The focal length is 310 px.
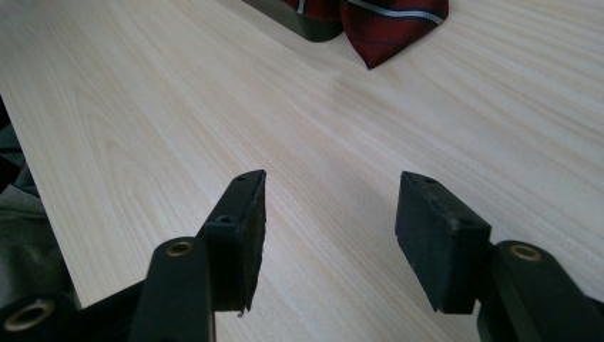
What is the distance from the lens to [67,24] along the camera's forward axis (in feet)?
1.080

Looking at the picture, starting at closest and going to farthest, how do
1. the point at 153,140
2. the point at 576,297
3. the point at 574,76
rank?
the point at 576,297
the point at 574,76
the point at 153,140

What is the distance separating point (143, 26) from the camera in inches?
11.25

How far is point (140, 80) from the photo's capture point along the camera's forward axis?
0.259 meters

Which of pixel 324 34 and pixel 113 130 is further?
pixel 113 130

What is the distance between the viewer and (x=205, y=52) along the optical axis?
247mm

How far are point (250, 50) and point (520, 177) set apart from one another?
0.629 ft

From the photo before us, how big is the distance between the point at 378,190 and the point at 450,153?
4.2 cm

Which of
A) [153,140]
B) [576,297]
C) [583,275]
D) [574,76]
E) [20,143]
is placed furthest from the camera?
[20,143]

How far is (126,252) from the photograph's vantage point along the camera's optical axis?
7.94 inches

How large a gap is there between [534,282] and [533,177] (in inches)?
4.47

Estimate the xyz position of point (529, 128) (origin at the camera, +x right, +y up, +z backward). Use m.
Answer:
(0.115, 0.021, -0.155)

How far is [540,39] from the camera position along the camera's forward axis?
17.0 centimetres

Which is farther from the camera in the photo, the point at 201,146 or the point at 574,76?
the point at 201,146

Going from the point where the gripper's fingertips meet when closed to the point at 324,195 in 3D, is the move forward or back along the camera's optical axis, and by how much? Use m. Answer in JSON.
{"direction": "forward", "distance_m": 0.063}

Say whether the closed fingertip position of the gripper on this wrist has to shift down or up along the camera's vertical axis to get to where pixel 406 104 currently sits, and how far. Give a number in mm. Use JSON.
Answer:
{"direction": "up", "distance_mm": 45}

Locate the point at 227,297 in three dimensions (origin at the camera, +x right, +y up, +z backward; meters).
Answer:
(-0.018, -0.031, -0.075)

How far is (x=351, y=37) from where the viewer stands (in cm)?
19.0

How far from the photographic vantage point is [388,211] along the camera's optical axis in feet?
0.531

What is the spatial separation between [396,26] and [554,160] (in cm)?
11.1

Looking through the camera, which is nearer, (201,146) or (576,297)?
(576,297)

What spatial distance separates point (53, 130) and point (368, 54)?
0.275m

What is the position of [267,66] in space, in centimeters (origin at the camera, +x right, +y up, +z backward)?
(-2.5, 7.5, -22.2)

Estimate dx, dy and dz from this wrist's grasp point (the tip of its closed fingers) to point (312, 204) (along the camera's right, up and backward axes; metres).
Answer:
(-0.003, -0.012, -0.063)

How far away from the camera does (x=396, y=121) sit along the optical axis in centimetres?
17.8

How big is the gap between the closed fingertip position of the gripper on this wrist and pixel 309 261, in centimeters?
6.7

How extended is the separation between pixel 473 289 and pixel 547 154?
0.380ft
